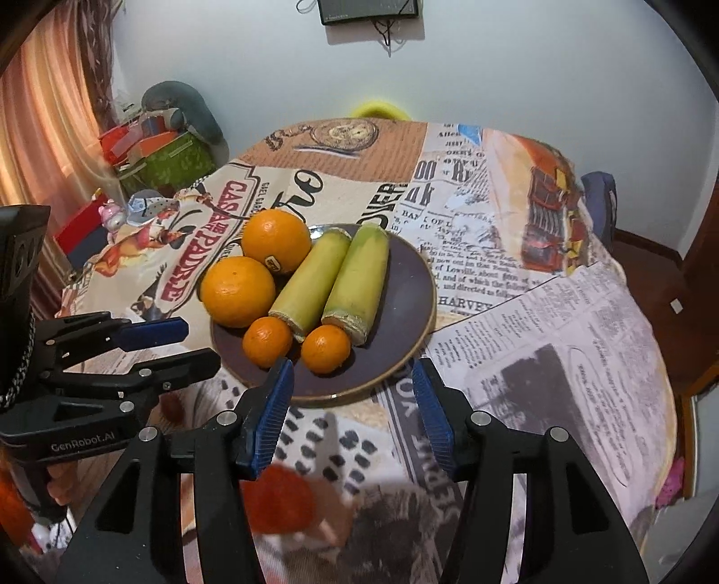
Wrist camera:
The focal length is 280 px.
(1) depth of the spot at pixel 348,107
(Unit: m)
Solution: 1.067
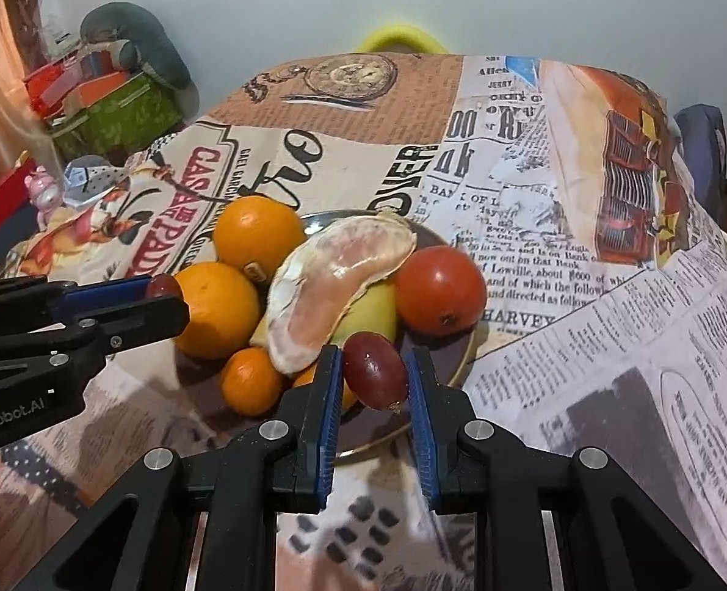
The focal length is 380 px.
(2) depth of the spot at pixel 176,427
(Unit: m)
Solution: 0.209
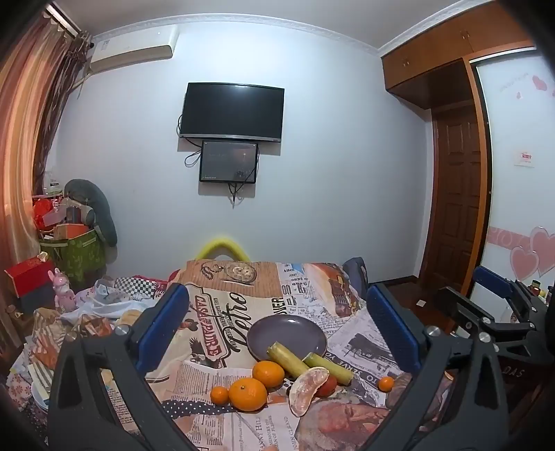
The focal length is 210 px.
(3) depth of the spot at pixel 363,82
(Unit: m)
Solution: 1.587
